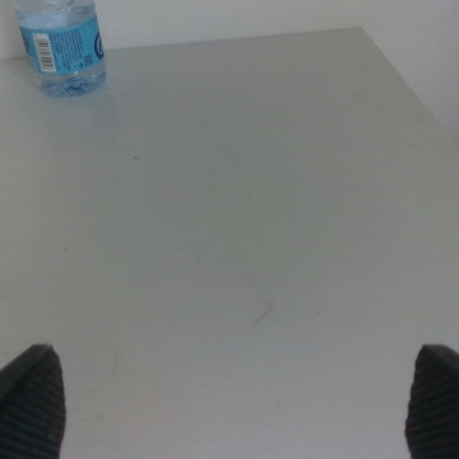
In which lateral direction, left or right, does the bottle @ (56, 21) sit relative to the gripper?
Left
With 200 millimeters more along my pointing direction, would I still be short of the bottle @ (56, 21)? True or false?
True
